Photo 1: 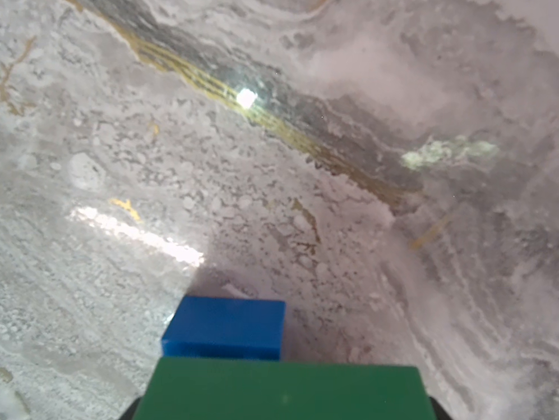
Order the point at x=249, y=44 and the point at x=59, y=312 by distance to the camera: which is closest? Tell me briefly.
That's the point at x=249, y=44.
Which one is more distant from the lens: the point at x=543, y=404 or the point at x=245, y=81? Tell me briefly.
The point at x=543, y=404, by depth.
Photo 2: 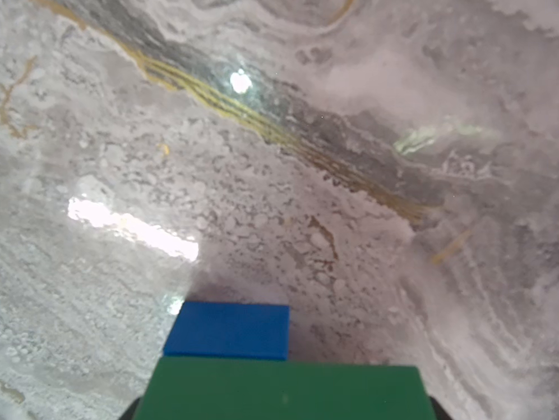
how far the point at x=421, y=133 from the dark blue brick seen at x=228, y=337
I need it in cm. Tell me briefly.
About 6.9 cm apart.
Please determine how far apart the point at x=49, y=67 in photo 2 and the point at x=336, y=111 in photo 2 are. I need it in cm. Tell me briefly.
I'd say 6.9 cm.
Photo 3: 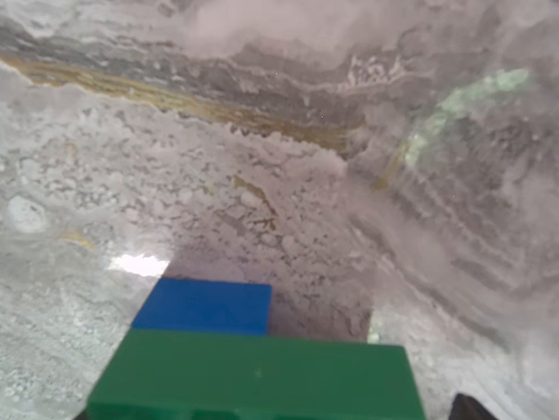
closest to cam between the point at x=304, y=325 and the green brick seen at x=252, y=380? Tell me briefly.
The green brick seen at x=252, y=380, I think.
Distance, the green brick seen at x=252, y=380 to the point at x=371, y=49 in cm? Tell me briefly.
approx 6.8 cm
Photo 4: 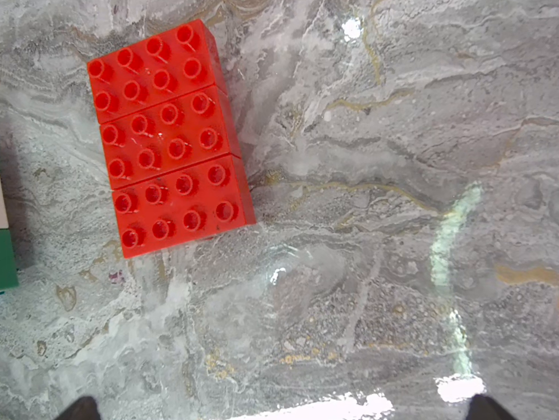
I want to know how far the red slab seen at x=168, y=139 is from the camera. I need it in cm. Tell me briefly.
18.3 cm or so.
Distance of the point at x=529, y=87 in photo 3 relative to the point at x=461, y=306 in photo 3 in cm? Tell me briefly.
Approximately 5.3 cm.
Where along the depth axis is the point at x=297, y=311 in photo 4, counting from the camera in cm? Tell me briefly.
Depth: 20.6 cm.
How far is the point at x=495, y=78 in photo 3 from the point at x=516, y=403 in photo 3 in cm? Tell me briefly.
My estimate is 8.9 cm.
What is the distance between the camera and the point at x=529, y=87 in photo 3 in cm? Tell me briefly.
Looks like 8.1 cm.
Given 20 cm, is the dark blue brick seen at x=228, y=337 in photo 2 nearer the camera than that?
yes
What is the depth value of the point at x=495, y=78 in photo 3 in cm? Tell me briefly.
Roughly 8.1 cm from the viewpoint.
